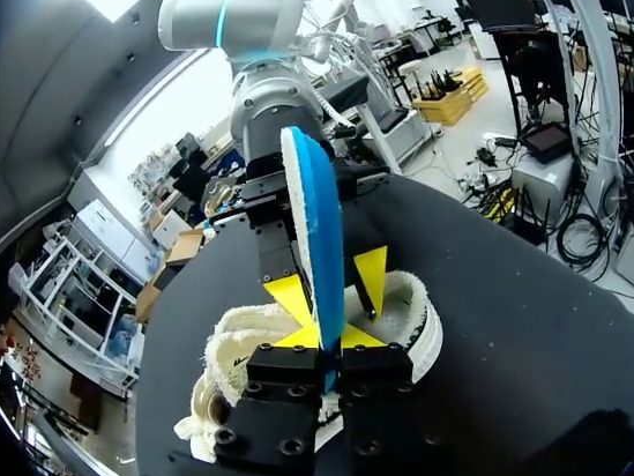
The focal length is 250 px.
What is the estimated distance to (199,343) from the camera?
334 millimetres

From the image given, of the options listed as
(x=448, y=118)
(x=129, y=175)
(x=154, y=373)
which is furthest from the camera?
(x=129, y=175)

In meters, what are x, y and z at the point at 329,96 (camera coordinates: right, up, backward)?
(0.059, 0.757, -1.151)

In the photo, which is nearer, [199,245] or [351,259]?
[351,259]

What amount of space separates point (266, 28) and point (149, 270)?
4288 millimetres

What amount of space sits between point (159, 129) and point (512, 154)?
201.29 inches

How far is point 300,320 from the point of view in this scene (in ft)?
0.40

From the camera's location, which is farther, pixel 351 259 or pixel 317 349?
pixel 351 259

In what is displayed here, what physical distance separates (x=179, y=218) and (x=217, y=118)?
77.84 inches

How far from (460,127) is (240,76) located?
2.00m

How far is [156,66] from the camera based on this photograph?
2763 millimetres

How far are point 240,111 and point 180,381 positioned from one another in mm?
389

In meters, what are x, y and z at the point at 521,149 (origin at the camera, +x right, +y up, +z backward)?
(1.301, 0.567, -1.078)

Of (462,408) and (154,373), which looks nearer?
(462,408)

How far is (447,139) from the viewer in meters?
1.61

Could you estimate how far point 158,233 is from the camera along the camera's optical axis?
10.992ft

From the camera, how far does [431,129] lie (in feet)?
5.37

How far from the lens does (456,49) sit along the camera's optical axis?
348.5cm

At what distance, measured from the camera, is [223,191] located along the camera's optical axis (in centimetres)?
137.8

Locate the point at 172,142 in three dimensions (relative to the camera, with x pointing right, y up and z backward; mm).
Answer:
(-2752, 1770, -3777)

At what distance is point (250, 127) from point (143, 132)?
197.44 inches

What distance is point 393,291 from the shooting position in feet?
0.52

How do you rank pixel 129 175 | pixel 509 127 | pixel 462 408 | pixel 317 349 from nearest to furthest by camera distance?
pixel 317 349
pixel 462 408
pixel 509 127
pixel 129 175
